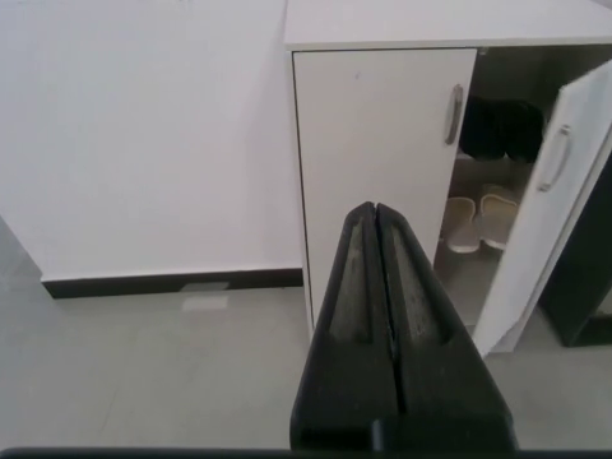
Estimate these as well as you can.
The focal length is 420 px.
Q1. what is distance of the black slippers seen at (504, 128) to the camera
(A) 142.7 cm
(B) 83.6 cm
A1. B

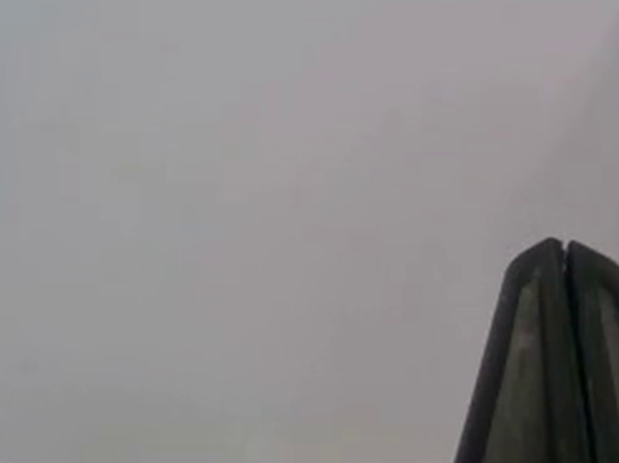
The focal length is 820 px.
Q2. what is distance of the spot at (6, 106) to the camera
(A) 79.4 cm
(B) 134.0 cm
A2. A

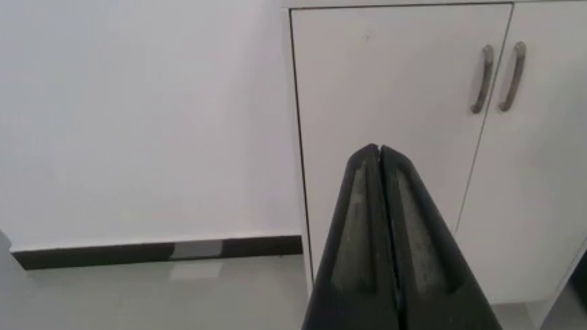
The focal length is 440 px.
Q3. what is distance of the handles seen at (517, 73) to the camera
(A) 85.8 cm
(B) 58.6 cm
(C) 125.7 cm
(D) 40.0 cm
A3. B

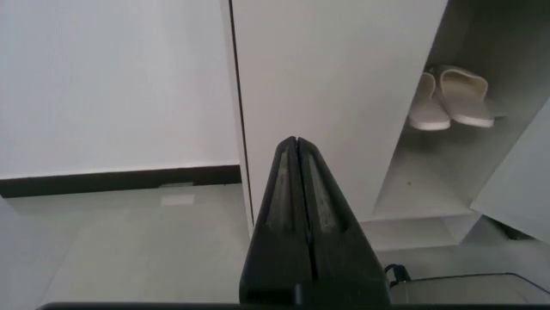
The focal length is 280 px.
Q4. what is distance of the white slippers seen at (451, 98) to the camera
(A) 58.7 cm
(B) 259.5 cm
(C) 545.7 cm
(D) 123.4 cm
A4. A

